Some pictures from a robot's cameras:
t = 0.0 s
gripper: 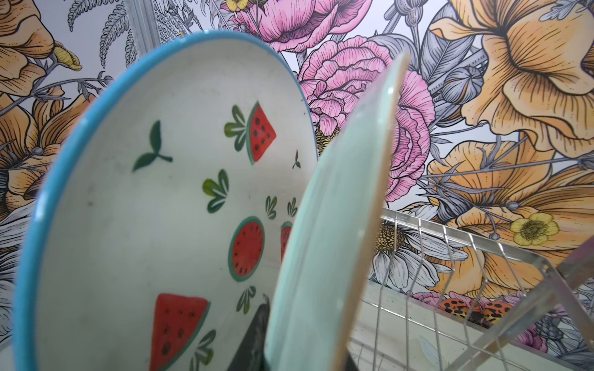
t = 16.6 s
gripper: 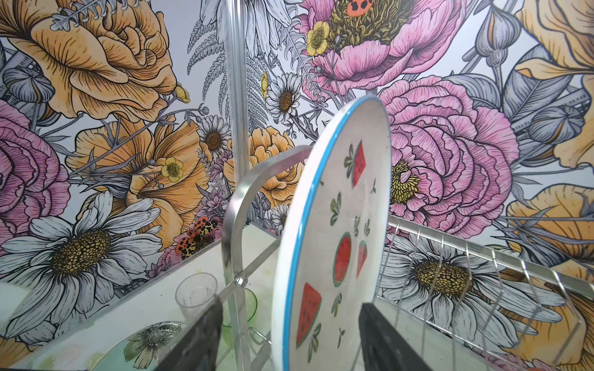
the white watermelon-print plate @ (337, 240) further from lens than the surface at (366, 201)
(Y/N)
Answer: N
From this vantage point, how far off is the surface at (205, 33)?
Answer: 52.5 cm
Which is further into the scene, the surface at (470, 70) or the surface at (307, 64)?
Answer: The surface at (307, 64)
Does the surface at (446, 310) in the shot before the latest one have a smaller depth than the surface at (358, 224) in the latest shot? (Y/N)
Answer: N
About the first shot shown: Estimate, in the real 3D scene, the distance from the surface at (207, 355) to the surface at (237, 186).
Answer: 9.0 cm
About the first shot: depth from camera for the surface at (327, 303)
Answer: 6.7 cm
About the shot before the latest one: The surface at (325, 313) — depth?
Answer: 6.7 cm
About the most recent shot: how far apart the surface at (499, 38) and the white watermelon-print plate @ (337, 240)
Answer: 40.6 cm
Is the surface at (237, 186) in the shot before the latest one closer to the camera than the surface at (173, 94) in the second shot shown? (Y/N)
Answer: Y
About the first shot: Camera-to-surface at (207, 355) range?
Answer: 11.6 cm
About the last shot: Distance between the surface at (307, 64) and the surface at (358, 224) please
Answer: 44.6 cm
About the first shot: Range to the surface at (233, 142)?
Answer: 11.6 cm
